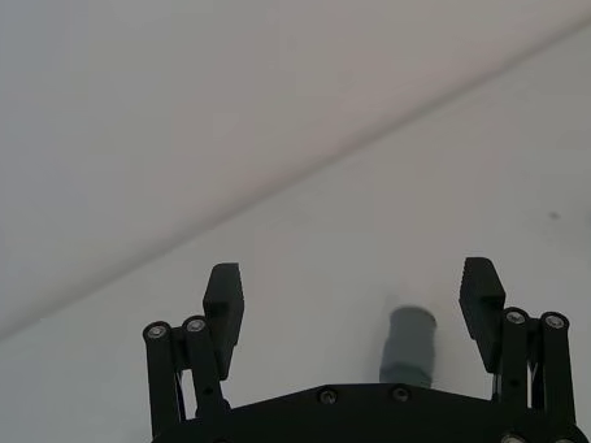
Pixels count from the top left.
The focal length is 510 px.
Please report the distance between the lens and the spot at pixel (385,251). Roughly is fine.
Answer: about 14 inches
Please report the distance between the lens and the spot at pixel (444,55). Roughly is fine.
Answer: about 20 inches
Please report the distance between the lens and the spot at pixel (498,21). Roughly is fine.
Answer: about 20 inches
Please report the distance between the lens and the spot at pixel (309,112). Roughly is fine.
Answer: about 18 inches
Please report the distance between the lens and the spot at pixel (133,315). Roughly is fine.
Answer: about 14 inches
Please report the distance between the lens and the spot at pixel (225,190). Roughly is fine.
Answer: about 18 inches
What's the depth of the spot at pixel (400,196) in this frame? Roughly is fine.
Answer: about 15 inches
